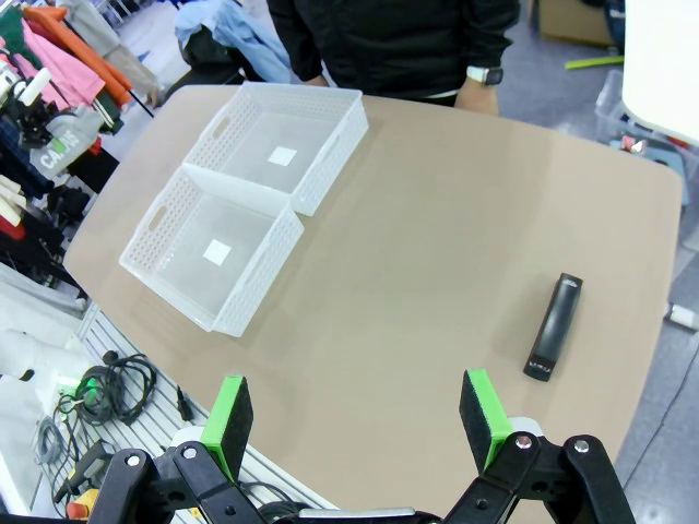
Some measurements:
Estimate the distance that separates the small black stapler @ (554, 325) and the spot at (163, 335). ~590 mm
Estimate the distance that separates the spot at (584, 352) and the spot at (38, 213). ~3366 mm
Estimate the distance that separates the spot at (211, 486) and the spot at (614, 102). ~2020 mm
